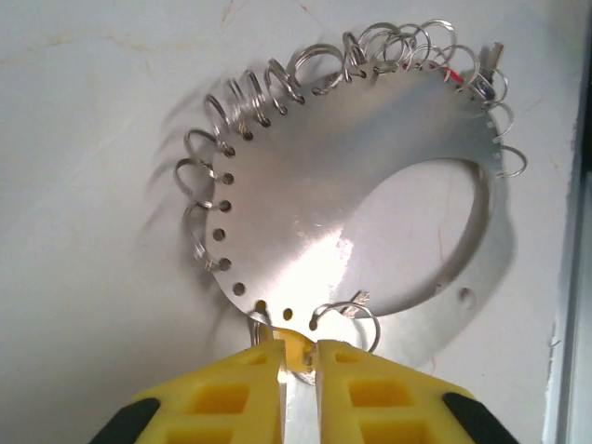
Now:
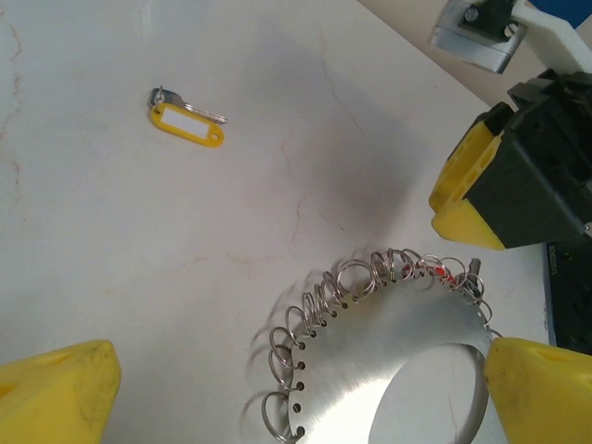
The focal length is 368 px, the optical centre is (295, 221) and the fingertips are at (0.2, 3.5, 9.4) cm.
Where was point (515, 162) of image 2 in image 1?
out of view
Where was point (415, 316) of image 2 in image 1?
[402, 121]
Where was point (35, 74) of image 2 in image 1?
out of view
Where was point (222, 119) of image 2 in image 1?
out of view
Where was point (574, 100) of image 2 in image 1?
out of view
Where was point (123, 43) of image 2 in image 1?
out of view
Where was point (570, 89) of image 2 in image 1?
out of view
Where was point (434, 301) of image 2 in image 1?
[430, 102]
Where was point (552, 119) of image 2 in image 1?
out of view
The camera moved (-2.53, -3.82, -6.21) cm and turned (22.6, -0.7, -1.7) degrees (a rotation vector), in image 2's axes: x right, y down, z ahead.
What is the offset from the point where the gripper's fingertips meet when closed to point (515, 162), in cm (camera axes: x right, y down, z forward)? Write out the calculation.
Same point in image 1: out of view, so can't triangulate
Estimated depth ≈ 16.9 cm
Right of the camera = (x - centre x) × depth / focal length = (515 - 295) × 16.9 / 368 = 10.1 cm
Down from the camera = (y - centre y) × depth / focal length = (162 - 221) × 16.9 / 368 = -2.7 cm
Offset = (right, down, depth) - fingertips = (10.1, -2.7, 16.9) - (0.2, 3.5, 9.4) = (9.9, -6.2, 7.5) cm
Between the fingers? no
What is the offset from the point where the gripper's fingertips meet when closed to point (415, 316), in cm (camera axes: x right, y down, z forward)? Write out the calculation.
Same point in image 1: (402, 121)
Lens distortion: small
Corrected for the turn = (402, 121) rotated by (-22.6, 0.7, 1.7) degrees = (405, 272)
Disparity in y = 272 - 316 = -44 px
Pixels from centre = 272 - 221 = 51 px
Depth = (focal length × move down - pixels from centre × move ahead) / disparity = (368 × (-3.82) - 51 × (-6.21)) / (-44) = (-1405.76 - (-316.71)) / (-44) = -1089.05 / (-44) = 24.8 cm
Right of the camera = (x - centre x) × depth / focal length = (415 - 295) × 24.8 / 368 = 8.1 cm
Down from the camera = (y - centre y) × depth / focal length = (316 - 221) × 24.8 / 368 = 6.4 cm
Offset = (right, down, depth) - fingertips = (8.1, 6.4, 24.8) - (0.2, 3.5, 9.4) = (7.9, 2.9, 15.4) cm
Between the fingers? no
